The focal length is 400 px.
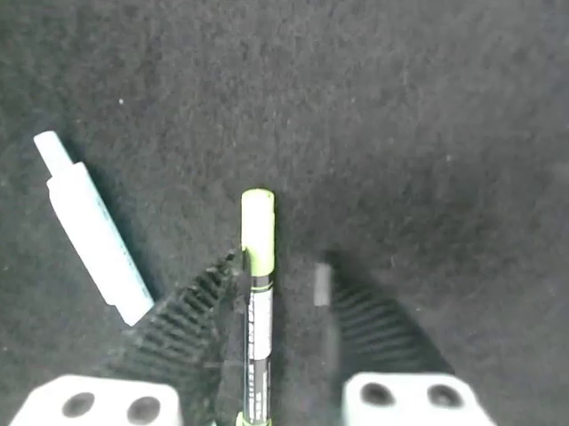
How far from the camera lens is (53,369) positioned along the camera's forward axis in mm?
162

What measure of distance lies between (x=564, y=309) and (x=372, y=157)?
8.5cm

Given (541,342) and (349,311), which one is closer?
(349,311)

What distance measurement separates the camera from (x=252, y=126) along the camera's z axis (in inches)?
4.41

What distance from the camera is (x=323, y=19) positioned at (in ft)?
0.324

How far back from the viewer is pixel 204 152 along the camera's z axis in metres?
0.116

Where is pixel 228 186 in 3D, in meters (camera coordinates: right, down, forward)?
(-0.015, -0.007, 0.121)

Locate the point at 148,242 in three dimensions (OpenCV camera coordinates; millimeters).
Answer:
(-43, 11, 132)

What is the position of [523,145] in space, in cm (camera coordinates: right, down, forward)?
(6.6, -1.7, 11.0)

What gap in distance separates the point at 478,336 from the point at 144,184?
0.404ft

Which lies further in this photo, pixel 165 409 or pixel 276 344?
pixel 276 344

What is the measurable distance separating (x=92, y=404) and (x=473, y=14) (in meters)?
0.117

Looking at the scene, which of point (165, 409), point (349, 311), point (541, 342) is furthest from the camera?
point (541, 342)

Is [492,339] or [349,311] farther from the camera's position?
[492,339]

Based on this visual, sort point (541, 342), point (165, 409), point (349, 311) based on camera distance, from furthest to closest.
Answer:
1. point (541, 342)
2. point (349, 311)
3. point (165, 409)

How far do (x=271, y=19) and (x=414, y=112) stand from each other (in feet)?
0.144

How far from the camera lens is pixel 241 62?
105mm

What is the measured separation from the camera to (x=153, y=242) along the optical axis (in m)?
0.131

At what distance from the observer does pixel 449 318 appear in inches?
5.42

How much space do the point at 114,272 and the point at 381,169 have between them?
0.290ft

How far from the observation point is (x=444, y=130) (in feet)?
0.358

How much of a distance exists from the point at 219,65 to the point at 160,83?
0.017 metres

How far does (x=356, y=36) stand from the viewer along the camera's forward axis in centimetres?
10.0
